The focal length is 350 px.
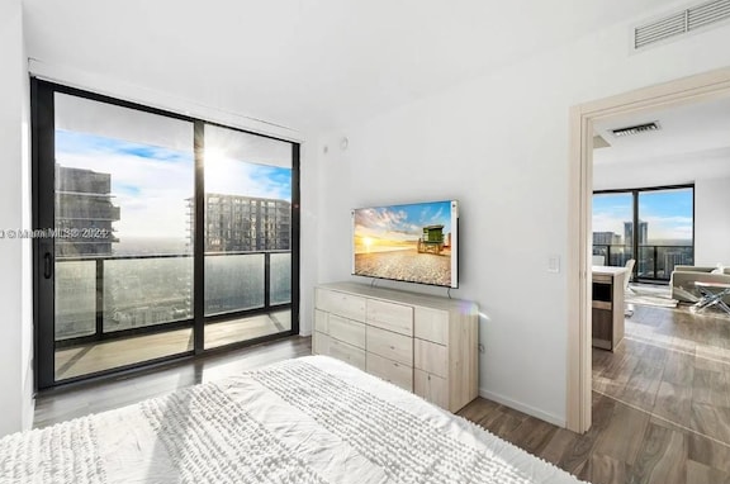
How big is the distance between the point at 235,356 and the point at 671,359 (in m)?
4.34

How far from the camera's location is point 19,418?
1898 mm

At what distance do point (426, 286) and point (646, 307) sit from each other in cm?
504

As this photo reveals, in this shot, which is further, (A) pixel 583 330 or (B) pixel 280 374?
(A) pixel 583 330

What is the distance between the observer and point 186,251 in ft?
11.1

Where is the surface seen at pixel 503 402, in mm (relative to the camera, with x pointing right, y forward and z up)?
(1037, 2730, -1203)

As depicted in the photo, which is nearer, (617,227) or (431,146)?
(431,146)

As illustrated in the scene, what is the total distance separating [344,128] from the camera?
4.02 metres

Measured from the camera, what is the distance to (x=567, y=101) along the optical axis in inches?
94.0

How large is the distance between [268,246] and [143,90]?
6.39 feet

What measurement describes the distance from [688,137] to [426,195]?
402 centimetres

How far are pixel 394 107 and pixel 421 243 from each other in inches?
54.6

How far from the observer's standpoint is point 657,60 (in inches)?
81.5

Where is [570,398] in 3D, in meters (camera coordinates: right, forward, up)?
(1.34, 2.38, -1.02)

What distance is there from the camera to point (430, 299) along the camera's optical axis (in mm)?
2956

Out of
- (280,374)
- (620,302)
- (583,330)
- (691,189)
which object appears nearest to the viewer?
(280,374)

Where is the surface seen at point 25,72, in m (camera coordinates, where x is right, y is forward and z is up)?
(-2.30, 2.26, 1.15)

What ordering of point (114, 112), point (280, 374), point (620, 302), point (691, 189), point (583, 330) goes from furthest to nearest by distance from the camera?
point (691, 189), point (620, 302), point (114, 112), point (583, 330), point (280, 374)

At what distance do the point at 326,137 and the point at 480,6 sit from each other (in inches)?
101

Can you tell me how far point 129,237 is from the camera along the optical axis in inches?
120

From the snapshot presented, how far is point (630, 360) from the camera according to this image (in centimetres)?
361

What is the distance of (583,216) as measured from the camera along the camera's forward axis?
2.33 metres

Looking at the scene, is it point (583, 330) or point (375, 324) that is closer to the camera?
point (583, 330)
